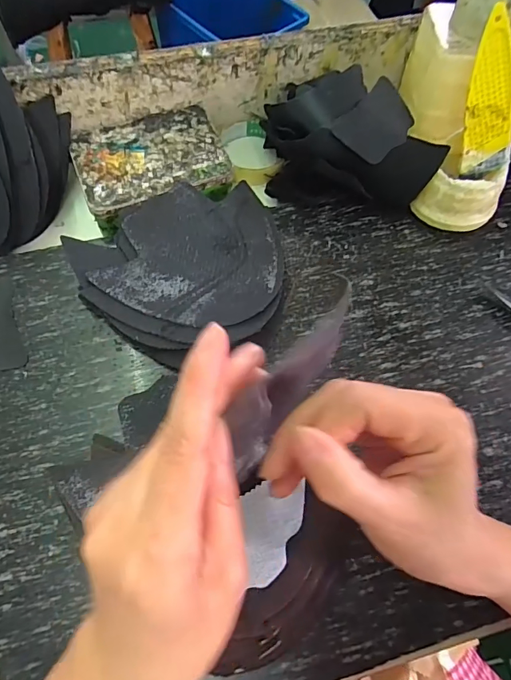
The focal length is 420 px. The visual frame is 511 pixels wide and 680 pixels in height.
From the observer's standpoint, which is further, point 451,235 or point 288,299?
point 451,235

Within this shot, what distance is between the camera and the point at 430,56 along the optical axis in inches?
15.92

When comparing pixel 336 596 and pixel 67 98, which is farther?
pixel 67 98

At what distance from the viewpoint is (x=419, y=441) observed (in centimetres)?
17.1

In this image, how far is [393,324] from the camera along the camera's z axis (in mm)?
390

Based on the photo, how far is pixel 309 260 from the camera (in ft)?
1.371

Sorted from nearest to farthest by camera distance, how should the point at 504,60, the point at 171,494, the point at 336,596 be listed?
the point at 171,494
the point at 336,596
the point at 504,60

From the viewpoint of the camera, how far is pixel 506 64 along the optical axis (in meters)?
0.363

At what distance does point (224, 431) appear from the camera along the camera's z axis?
17.1 cm

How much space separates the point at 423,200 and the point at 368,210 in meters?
0.053

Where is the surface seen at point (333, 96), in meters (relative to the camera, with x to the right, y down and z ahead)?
(0.072, -0.223, 0.395)

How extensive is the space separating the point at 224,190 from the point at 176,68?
0.128 meters

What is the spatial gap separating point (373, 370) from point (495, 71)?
0.891ft

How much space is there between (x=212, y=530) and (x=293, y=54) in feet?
1.544

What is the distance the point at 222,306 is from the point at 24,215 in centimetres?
21.4

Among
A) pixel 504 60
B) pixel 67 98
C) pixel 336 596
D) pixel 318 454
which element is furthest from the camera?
pixel 67 98

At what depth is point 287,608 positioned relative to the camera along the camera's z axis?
261 mm

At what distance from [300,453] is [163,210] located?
0.305 metres

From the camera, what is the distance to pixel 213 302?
36.7 centimetres

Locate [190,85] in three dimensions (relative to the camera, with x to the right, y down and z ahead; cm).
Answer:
(-6.8, -26.6, 44.6)

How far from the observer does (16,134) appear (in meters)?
0.377

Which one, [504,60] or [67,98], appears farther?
[67,98]

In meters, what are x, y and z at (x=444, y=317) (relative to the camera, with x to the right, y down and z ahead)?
(0.175, -0.021, 0.397)
